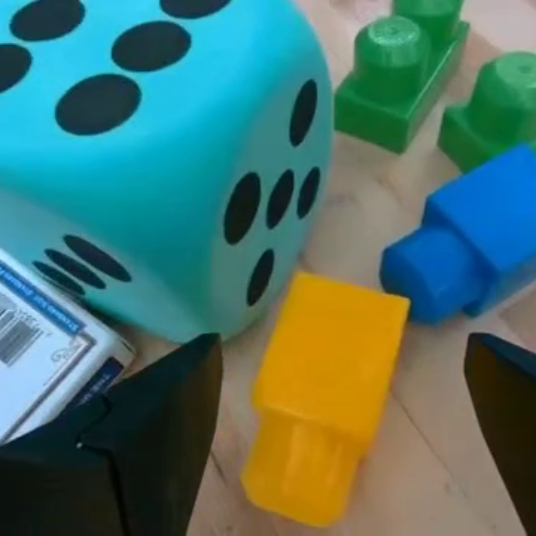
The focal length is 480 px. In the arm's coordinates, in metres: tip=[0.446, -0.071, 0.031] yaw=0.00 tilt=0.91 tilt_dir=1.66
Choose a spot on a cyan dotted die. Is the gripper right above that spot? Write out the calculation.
Cyan dotted die: pixel (124, 116)
Spot straight below the gripper: (354, 368)
Gap right in the image ~ -0.041 m
Gap up in the image ~ 0.032 m
Image right, in the arm's axes = (cos(yaw), sin(yaw)) = (cos(0.00), sin(0.00)) = (1.000, 0.000)
Image up, in the arm's axes = (-sin(yaw), cos(yaw)) = (0.000, 1.000)
Move = gap right * image right + gap up * image up = -0.041 * (1.000, 0.000) + 0.032 * (0.000, 1.000) = (-0.041, 0.032) m
Target = tip + move = (0.446, -0.071) + (-0.041, 0.032) = (0.405, -0.039) m
Distance to move = sqrt((-0.041)**2 + 0.032**2) = 0.052 m
Lined up (within 0.02 m)? 0.052 >= 0.02, so no
